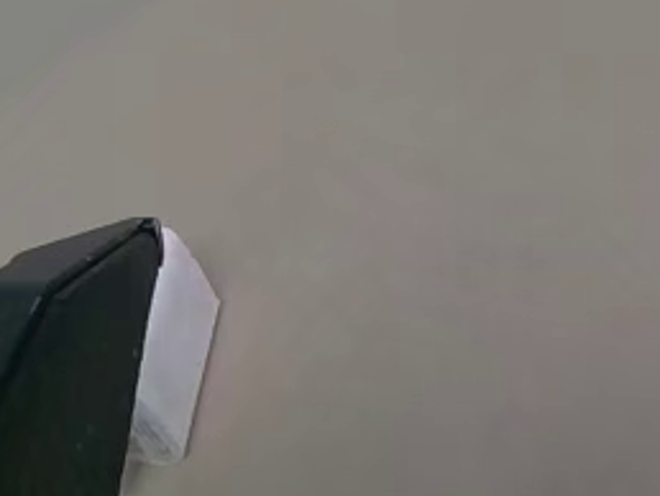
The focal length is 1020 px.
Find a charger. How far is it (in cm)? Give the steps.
Position in the image: (182, 354)
Opposite edges: (159, 463), (192, 256)
Size in the image = sqrt((192 - 159)^2 + (463 - 256)^2) = 210 px
Real size: about 4.9 cm
Depth = focal length * real size / size in the image = 1020 * 4.9 / 210 = 23.8 cm
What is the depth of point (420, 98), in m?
0.31
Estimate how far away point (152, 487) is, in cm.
23.9
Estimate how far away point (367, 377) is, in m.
0.25
